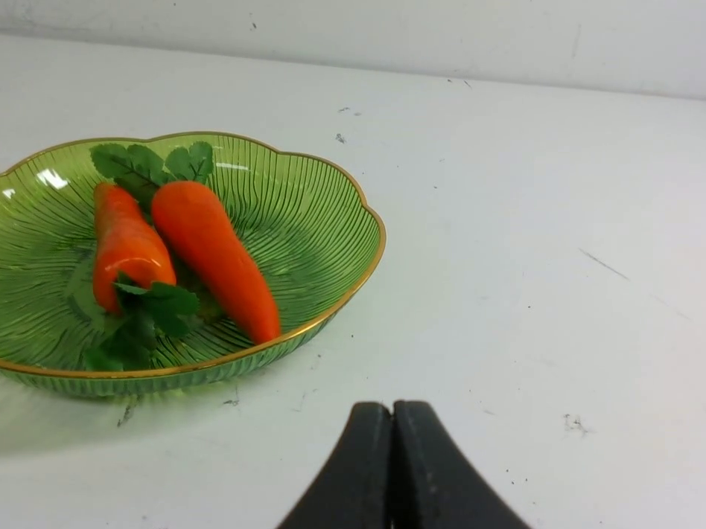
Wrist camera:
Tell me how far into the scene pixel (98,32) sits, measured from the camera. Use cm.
77 cm
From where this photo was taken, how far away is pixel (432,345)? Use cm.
36 cm
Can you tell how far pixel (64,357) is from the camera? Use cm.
34 cm
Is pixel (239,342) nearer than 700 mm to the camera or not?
yes
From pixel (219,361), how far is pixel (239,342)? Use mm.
66 mm
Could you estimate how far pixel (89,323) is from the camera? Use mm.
364 mm
